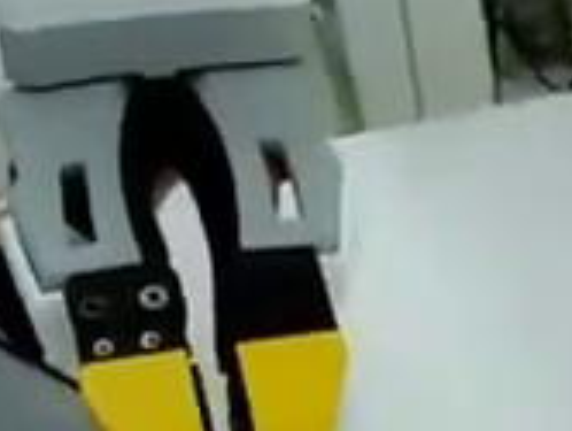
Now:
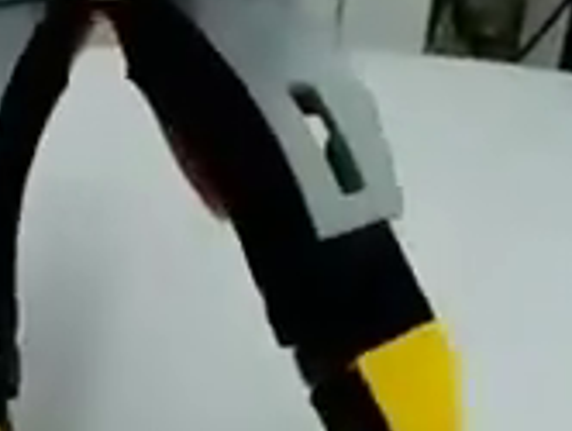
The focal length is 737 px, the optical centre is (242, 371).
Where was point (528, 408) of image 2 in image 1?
out of view
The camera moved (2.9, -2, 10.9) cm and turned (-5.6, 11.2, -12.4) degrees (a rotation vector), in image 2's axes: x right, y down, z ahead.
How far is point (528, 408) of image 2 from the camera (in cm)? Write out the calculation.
Same point in image 1: out of view, so can't triangulate
Depth ≈ 23.4 cm
